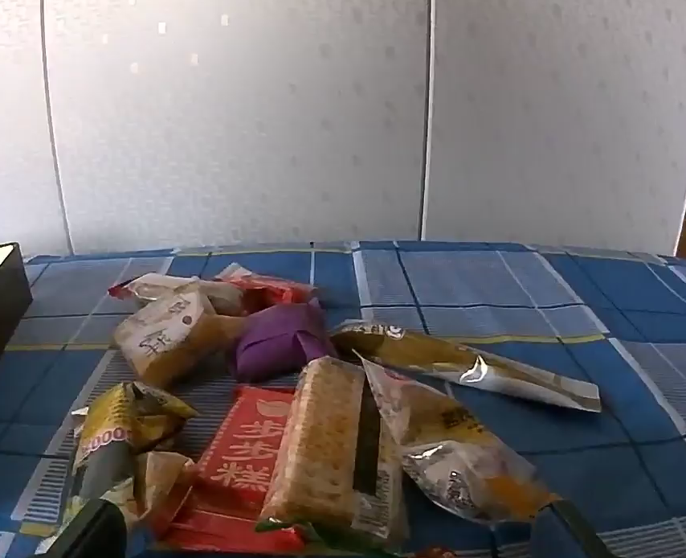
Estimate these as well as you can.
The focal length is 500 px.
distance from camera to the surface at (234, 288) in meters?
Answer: Approx. 0.335 m
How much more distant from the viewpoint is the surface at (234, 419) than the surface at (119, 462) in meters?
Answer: Approx. 0.052 m
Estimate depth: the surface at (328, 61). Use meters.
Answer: Approx. 0.452 m
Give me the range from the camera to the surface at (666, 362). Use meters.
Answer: Approx. 0.293 m
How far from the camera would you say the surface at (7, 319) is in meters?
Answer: Approx. 0.315 m
